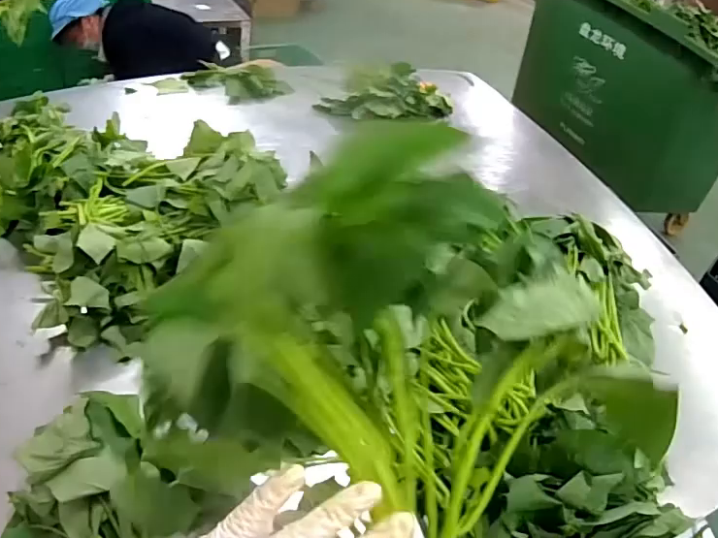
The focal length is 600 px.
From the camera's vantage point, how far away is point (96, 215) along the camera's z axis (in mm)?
734

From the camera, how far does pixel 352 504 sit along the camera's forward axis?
9.73 inches

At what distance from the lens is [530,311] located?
1.223 ft

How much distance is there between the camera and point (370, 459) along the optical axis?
12.27 inches

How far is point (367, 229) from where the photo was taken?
1.082ft

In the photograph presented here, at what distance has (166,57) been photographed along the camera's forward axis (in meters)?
1.994

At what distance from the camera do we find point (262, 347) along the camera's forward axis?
31.6 centimetres

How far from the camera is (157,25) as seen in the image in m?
1.956
